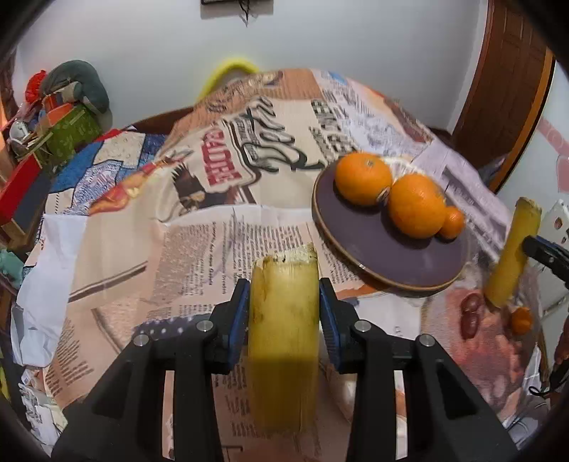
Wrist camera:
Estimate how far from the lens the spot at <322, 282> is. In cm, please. Approximately 11.3 cm.
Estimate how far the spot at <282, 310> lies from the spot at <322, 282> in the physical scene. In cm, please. Approximately 2.8 cm.
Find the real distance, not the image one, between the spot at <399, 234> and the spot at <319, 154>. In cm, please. Approximately 15.7 cm.
